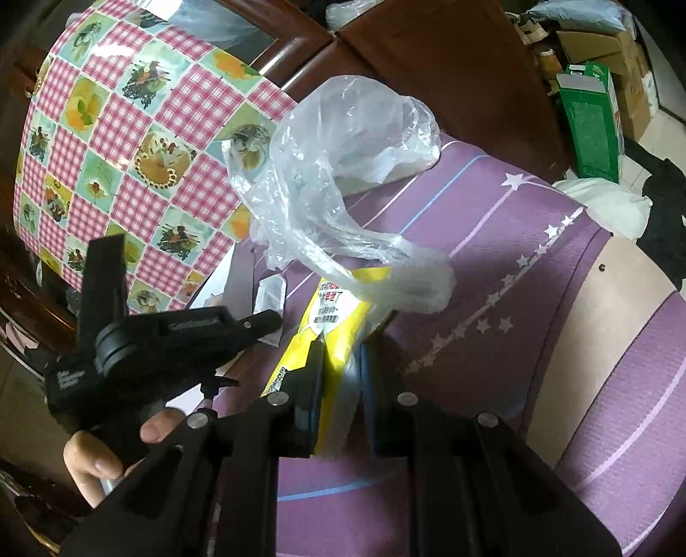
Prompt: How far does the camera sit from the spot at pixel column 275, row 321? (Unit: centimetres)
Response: 21.0 centimetres

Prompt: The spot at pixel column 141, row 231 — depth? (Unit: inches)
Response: 17.6 inches

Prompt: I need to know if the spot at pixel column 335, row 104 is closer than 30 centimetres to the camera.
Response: Yep

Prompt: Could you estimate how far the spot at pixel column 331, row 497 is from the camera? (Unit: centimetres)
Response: 10.4 centimetres

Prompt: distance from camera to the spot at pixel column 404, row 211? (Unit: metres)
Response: 0.182 metres

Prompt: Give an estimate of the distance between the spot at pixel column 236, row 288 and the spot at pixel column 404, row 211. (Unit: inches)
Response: 8.4 inches

